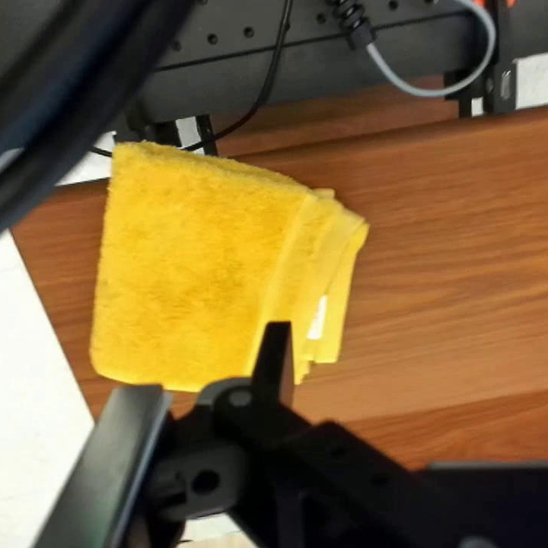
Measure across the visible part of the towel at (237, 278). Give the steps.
Real size: about 17.4 cm
Endpoints: (100, 256), (347, 297)
Size in the image = sqrt((347 - 100)^2 + (297 - 256)^2) = 250 px
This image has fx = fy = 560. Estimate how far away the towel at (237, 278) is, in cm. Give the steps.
Distance from the camera = focal length * real size / size in the image = 560 * 17.4 / 250 = 39.0 cm
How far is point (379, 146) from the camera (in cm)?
39.8
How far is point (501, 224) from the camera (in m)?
0.432
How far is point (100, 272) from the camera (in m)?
0.384
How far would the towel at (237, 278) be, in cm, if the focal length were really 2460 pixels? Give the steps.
Distance from the camera = focal length * real size / size in the image = 2460 * 17.4 / 250 = 171.2 cm
